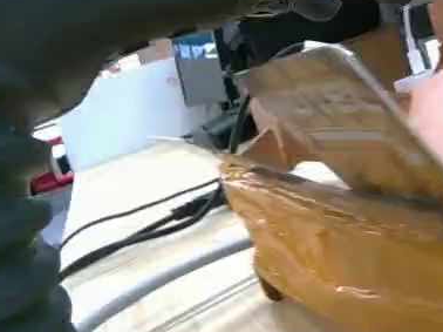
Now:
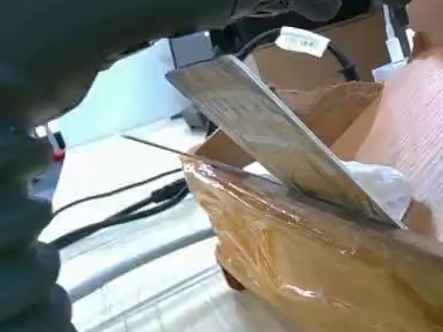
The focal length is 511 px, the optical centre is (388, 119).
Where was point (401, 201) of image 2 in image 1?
out of view
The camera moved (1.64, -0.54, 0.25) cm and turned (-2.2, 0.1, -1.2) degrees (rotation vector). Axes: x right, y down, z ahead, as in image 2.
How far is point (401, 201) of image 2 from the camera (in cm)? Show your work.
In image 1: out of view, so can't triangulate
Depth ≈ 18.4 cm
